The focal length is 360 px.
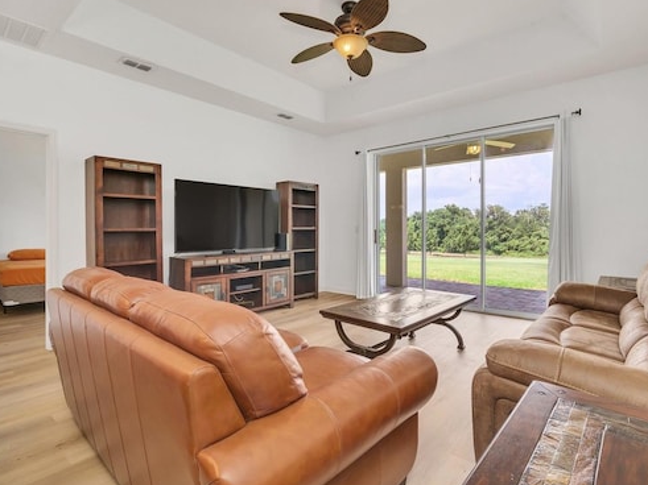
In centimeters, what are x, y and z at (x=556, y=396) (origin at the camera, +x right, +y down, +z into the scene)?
(64, 42, 92)

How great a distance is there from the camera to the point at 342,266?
5.91 meters

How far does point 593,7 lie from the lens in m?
2.48

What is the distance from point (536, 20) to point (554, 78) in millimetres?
657

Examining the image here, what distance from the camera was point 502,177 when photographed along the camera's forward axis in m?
4.19

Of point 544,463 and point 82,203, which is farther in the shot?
point 82,203

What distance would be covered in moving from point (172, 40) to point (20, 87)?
135cm

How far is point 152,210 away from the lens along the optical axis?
163 inches

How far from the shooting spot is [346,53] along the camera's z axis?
284 cm

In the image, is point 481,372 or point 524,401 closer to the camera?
point 524,401

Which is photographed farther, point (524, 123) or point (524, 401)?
point (524, 123)

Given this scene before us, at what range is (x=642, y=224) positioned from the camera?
3.24m

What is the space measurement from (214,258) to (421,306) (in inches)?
98.3

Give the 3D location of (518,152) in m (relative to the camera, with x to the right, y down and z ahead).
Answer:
(2.38, -1.11, 4.08)

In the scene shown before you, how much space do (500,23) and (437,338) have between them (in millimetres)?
3199

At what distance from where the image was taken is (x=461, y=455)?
172 cm

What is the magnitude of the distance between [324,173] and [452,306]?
3.83m

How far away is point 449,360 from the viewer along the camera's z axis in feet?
9.46

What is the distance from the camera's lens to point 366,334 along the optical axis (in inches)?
141

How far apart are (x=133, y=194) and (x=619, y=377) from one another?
13.9 ft

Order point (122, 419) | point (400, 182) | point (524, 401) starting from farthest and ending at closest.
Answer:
point (400, 182), point (122, 419), point (524, 401)

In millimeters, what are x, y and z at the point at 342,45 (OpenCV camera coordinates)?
(161, -1571, 2788)

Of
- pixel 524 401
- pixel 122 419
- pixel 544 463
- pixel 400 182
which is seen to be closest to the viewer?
pixel 544 463
